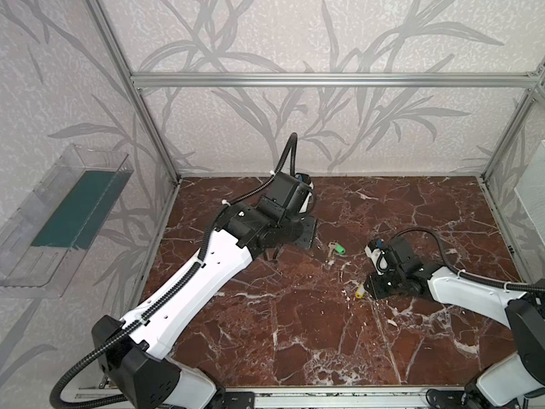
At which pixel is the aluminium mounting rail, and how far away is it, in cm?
(231, 407), 76.0 cm
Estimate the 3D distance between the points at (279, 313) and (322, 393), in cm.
22.6
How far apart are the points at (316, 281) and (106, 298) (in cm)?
57.5
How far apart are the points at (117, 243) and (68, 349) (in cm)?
29.0
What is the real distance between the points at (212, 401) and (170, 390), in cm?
22.2
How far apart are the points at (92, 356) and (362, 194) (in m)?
0.93
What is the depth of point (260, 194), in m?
0.56
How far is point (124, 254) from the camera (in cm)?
97.6
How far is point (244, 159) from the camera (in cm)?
122.1
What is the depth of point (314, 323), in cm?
89.1
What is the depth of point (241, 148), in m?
1.18
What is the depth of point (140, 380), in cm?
39.4
